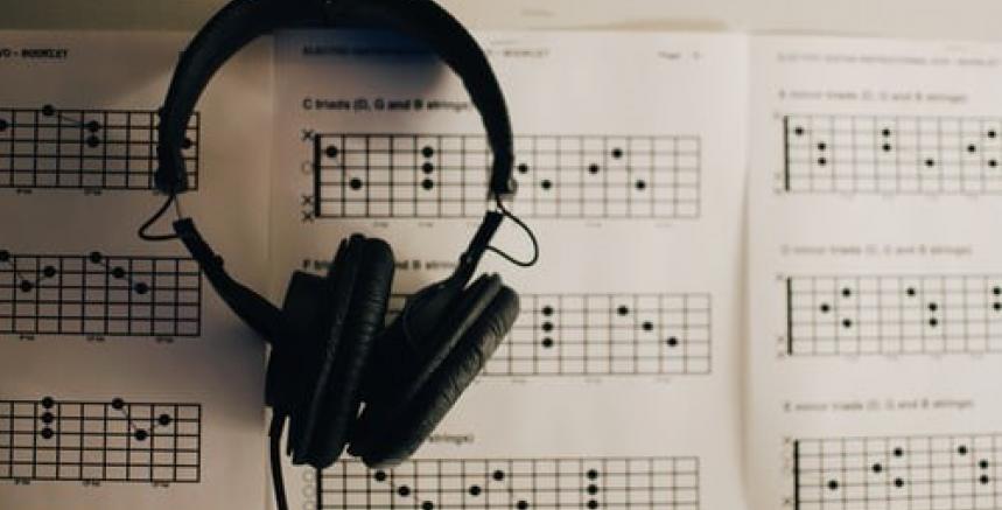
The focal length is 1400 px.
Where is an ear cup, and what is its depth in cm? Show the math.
Pixel: (343, 349)
Edge pixels: (313, 463), (373, 239)
Size in the image = √((373 − 313)² + (463 − 239)²) = 232 px
Physical size ≈ 9.5 cm
Distance from the camera = focal length × physical size ÷ size in the image = 1400 × 9.5 ÷ 232 = 57.3 cm
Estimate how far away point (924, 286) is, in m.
0.676
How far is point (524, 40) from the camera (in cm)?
65.7
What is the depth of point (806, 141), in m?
0.670
